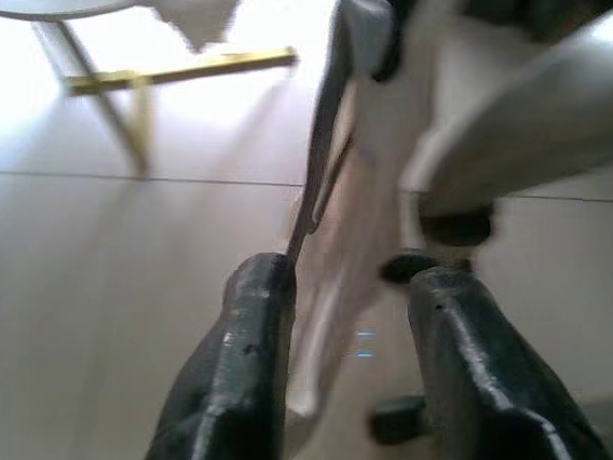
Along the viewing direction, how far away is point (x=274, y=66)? 96.3 centimeters.
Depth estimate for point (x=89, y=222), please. 87.9 centimeters.
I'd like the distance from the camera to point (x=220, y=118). 92.9 centimeters.
